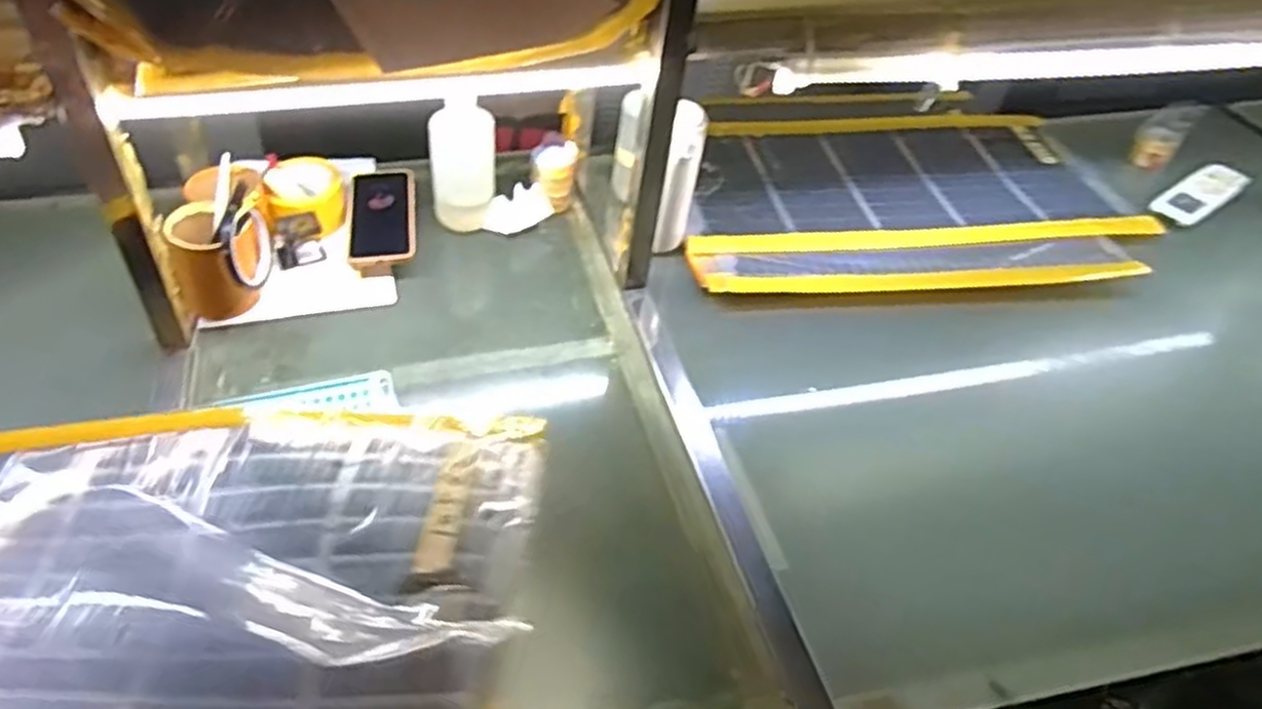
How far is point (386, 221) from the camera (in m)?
0.961
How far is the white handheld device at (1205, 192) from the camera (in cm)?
111.3
